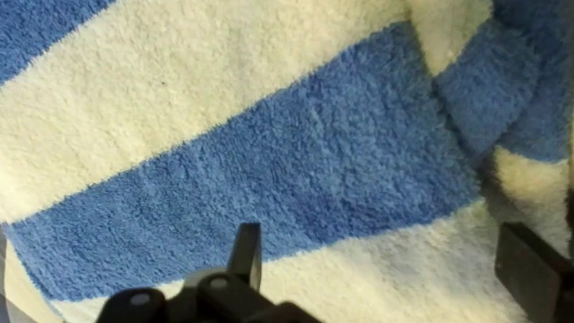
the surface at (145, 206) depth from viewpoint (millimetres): 247
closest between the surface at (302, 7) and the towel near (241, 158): surface at (302, 7)
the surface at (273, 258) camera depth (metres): 0.22
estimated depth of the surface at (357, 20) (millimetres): 153
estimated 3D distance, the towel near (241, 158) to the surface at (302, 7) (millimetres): 73
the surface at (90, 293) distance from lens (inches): 12
